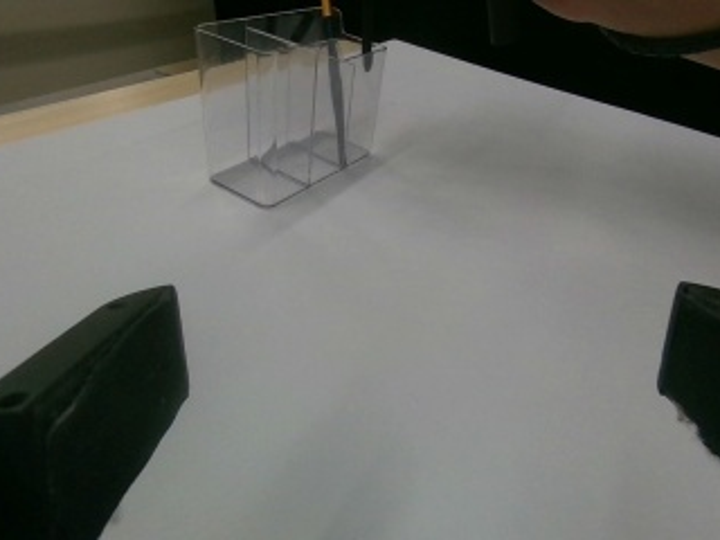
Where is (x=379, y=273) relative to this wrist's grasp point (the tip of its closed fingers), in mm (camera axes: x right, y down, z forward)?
(-1, -5, 175)

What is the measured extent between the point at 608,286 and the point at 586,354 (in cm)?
7.0

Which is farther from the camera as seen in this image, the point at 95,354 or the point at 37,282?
the point at 37,282

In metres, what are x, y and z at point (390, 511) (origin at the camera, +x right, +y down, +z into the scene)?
(0.011, 0.090, 0.181)

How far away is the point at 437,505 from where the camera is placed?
184mm

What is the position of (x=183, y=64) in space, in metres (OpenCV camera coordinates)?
(-0.597, -0.698, 1.665)

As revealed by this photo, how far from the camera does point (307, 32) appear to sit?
0.362 m

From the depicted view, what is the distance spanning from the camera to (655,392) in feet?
0.787

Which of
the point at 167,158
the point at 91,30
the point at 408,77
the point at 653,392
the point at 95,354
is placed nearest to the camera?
the point at 95,354

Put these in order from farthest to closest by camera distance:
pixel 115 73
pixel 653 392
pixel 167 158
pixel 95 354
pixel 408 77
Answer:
pixel 115 73
pixel 408 77
pixel 167 158
pixel 653 392
pixel 95 354

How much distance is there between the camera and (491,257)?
0.313 m

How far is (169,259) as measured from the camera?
0.908ft

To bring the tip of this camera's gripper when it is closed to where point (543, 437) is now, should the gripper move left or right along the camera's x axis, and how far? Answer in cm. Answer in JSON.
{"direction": "right", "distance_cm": 6.8}

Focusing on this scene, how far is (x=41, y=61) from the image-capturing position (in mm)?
1336

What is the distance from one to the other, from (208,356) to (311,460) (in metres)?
0.071

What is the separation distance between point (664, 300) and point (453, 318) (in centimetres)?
14.4

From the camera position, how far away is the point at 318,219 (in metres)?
0.324

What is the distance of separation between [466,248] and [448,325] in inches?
2.93

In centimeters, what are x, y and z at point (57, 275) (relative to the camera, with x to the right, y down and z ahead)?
(-15.7, 0.3, 25.6)

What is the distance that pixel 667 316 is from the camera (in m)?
0.287

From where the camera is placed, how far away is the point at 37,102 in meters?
1.367

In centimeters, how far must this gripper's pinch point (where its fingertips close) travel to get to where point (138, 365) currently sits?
6.1

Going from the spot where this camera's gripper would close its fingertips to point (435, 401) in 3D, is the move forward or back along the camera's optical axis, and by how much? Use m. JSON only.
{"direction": "forward", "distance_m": 0.108}

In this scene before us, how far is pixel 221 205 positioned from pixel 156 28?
150.8 cm

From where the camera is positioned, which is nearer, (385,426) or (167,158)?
(385,426)

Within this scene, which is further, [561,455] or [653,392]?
[653,392]

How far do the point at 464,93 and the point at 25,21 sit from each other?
128.3 centimetres
